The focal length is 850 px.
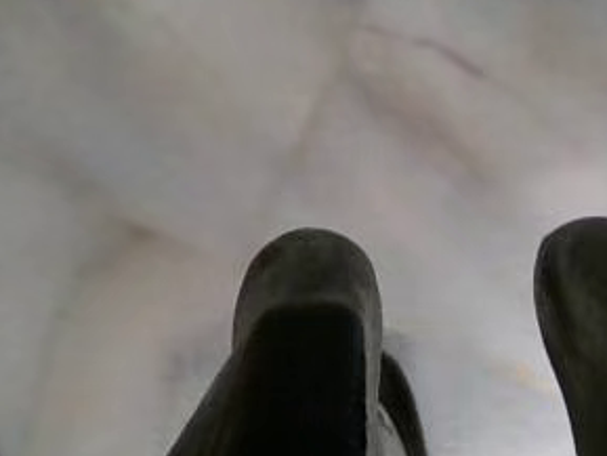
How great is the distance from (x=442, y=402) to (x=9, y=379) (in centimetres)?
33.3

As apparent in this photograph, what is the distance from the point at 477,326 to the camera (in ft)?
2.075

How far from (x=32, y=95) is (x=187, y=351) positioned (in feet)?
0.761

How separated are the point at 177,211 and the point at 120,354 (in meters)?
0.118

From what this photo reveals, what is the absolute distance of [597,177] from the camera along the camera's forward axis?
0.624 metres

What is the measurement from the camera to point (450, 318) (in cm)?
63.5

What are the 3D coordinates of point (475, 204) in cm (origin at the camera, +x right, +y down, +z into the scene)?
(13.0, -1.7, 63.4)

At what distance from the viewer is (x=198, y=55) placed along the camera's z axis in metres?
0.657

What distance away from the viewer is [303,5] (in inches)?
25.57

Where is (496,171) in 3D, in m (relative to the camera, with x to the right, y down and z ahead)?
(0.146, -0.043, 0.633)

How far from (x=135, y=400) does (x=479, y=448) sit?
0.265 m

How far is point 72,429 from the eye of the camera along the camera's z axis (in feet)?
2.171

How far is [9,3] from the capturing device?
67.2cm

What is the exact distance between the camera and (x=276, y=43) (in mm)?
651

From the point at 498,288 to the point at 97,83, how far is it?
34.5cm

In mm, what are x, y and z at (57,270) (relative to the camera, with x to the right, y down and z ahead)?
(-188, 32, 665)

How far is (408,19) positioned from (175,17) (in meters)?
0.179

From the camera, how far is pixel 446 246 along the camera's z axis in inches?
25.05
